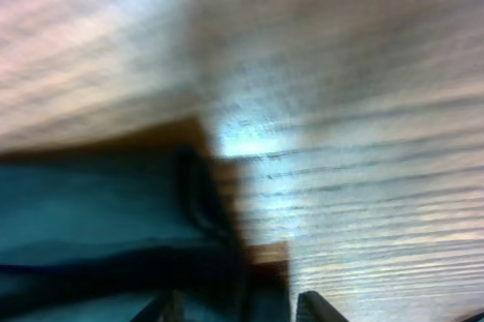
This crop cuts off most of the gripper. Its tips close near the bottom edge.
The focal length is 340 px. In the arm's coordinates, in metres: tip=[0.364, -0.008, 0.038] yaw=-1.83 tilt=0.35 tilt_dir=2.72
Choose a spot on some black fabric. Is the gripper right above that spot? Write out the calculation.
Black fabric: pixel (53, 239)
Going straight down, the gripper lands at: (245, 196)
Offset right in the picture ≈ -0.081 m
Offset up in the picture ≈ -0.023 m
Picture right, in the arm's axes = (cos(yaw), sin(yaw)) = (cos(-1.83), sin(-1.83)) = (-0.256, -0.967)
Picture up, in the arm's axes = (-sin(yaw), cos(yaw)) = (0.967, -0.256)
Move = offset right × picture right + offset up × picture up = -0.081 × (-0.256, -0.967) + (-0.023) × (0.967, -0.256) = (-0.002, 0.084) m
Target = tip + move = (0.364, -0.008) + (-0.002, 0.084) = (0.362, 0.076) m
Distance to move = √((-0.002)² + 0.084²) = 0.084 m
Lined up (within 0.02 m)? 0.084 ≥ 0.02, so no
